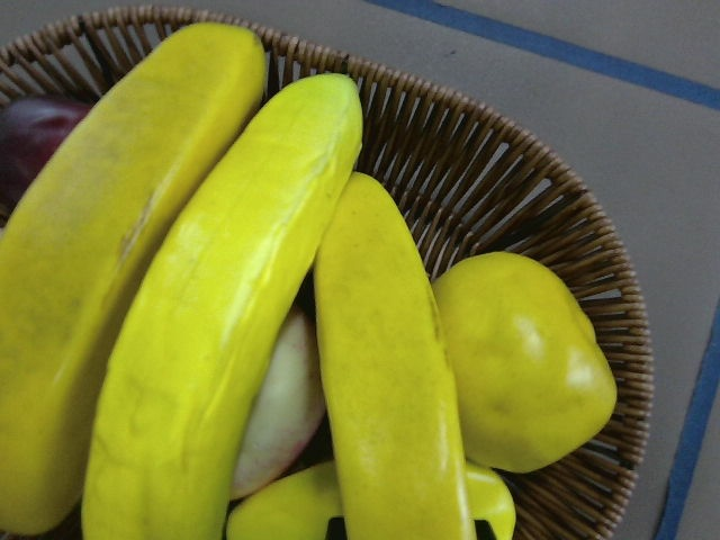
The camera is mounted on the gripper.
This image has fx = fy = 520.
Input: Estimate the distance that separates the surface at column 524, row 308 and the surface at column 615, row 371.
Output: Around 5.3 centimetres.
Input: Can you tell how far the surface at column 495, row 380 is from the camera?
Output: Around 16.7 centimetres.
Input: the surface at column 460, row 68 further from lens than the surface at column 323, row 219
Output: Yes.
